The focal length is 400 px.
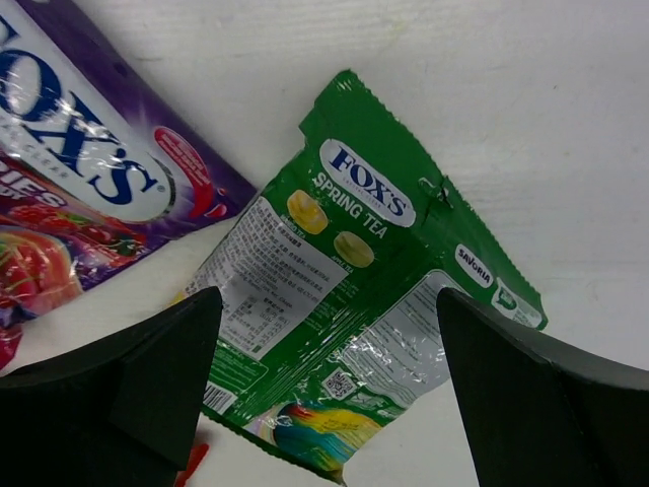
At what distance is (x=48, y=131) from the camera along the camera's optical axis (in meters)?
0.125

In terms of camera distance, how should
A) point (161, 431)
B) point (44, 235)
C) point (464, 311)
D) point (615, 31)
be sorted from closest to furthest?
point (161, 431) < point (464, 311) < point (615, 31) < point (44, 235)

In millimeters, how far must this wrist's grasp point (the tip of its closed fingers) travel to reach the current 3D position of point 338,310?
11

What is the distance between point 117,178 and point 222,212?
37mm

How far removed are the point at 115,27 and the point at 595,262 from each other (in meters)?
0.221

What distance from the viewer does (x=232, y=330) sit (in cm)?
16.5

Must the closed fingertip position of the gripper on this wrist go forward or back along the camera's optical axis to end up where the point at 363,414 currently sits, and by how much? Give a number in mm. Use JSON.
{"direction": "forward", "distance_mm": 30}

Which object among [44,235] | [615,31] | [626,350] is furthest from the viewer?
[626,350]

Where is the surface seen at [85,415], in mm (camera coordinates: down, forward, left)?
(29, 68, 43)

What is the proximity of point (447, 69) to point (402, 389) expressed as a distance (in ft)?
0.426

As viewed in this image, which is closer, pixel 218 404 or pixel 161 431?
pixel 161 431

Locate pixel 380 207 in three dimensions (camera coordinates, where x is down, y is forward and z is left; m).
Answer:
(-0.015, 0.144, -0.017)

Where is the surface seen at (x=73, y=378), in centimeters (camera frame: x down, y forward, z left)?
(2.2, 6.7, 4.4)

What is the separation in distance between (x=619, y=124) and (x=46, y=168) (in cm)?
21.0

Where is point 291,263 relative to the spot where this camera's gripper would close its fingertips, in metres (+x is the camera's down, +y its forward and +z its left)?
(-0.013, 0.001, 0.014)

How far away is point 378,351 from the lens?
0.164 meters

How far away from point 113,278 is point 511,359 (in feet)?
0.569

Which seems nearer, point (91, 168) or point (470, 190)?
point (91, 168)

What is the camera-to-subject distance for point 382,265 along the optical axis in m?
0.150

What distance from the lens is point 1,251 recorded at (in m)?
0.164

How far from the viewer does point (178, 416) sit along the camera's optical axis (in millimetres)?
109

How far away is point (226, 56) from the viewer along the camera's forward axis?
0.146 m

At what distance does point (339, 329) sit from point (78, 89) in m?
0.123

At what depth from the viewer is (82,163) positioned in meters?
0.131

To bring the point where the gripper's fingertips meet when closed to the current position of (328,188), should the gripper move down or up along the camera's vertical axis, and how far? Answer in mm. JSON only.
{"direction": "up", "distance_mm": 39}

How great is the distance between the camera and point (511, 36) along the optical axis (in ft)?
0.469

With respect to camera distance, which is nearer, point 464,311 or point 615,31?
point 464,311
